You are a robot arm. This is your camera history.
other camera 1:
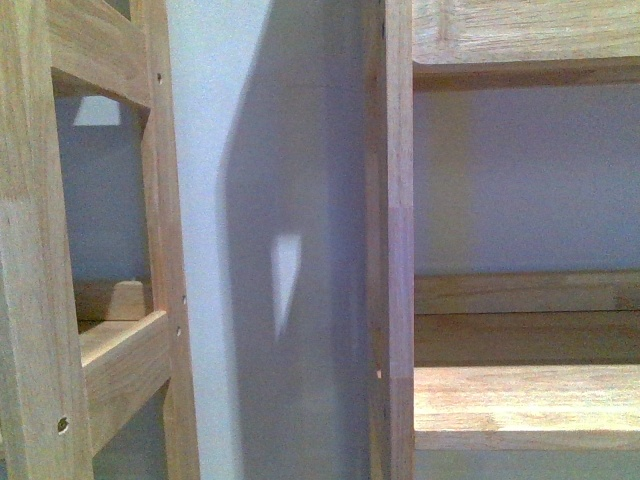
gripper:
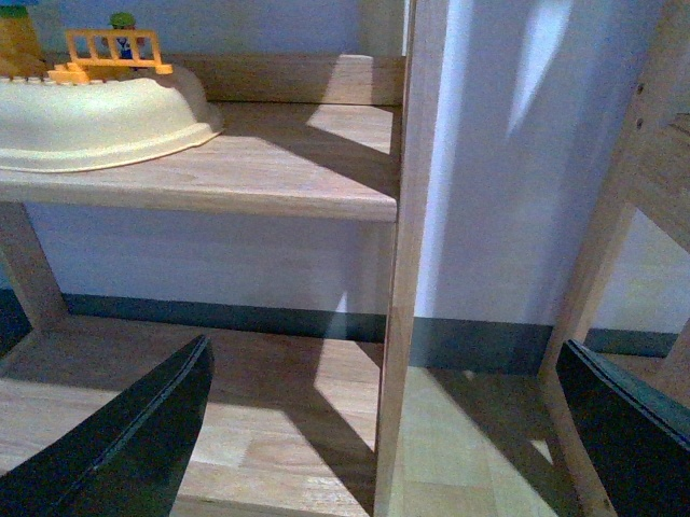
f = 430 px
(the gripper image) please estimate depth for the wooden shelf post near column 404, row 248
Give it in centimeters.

28.8

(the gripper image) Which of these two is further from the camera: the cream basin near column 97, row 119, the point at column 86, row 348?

point at column 86, row 348

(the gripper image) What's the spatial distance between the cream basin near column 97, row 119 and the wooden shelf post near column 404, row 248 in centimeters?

23.6

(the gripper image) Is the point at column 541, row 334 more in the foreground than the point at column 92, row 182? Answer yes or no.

no

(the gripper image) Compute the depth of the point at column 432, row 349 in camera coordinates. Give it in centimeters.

75.6

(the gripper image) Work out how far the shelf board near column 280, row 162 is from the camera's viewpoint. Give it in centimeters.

33.6

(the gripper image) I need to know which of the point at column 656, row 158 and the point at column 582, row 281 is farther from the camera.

point at column 582, row 281

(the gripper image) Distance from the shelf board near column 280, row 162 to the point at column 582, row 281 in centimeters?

46.8

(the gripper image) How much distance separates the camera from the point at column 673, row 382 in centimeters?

42.7

